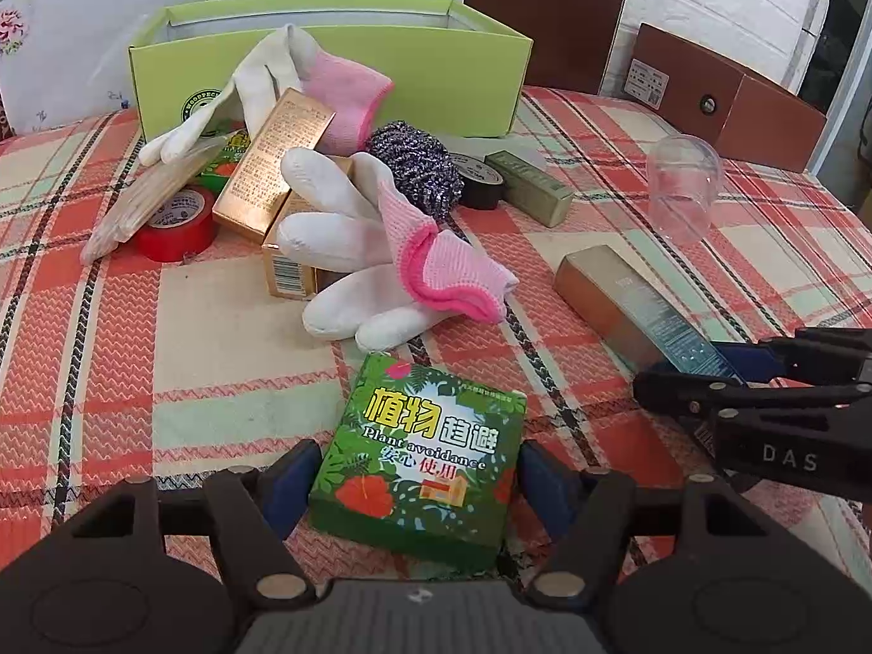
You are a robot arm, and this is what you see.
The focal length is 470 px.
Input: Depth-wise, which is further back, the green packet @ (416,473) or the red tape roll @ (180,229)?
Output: The red tape roll lies farther out.
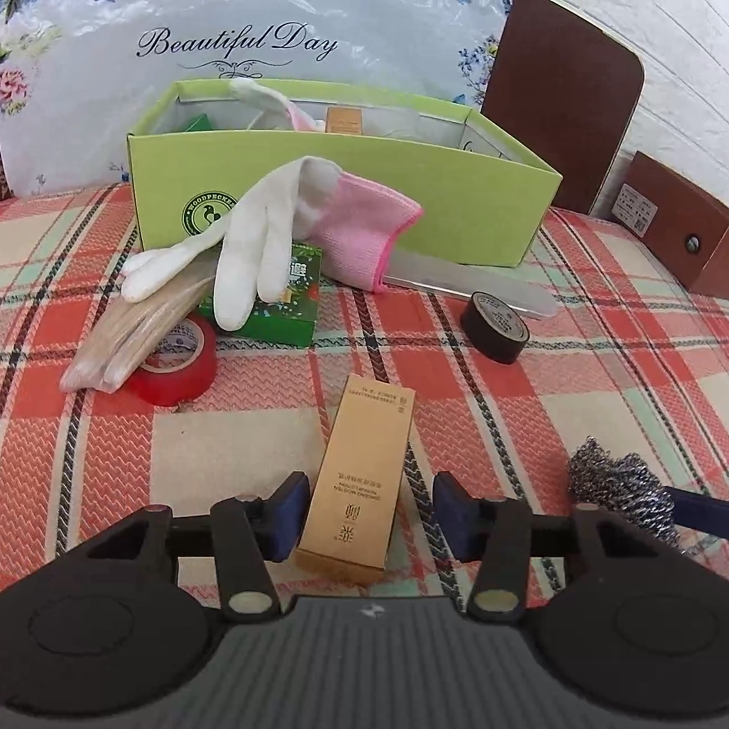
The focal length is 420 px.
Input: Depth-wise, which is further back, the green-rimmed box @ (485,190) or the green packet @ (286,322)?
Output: The green-rimmed box lies farther out.
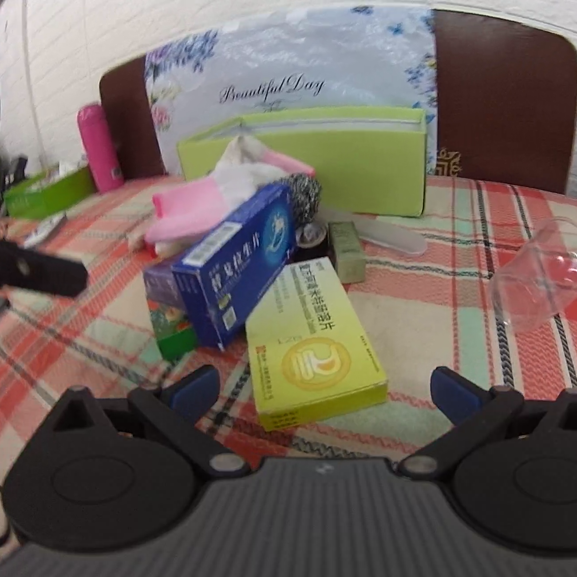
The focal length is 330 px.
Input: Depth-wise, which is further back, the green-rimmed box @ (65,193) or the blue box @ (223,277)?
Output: The green-rimmed box lies farther out.
